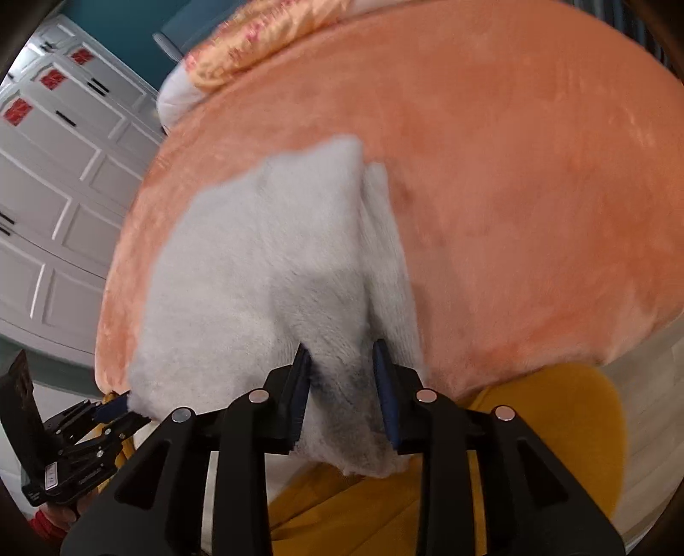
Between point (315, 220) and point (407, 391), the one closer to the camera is point (407, 391).
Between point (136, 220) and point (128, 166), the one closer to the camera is point (136, 220).
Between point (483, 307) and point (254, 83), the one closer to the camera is point (483, 307).
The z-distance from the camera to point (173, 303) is 0.185 m.
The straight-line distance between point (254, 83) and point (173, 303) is 0.689 m.
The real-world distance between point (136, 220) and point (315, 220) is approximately 0.735 m.
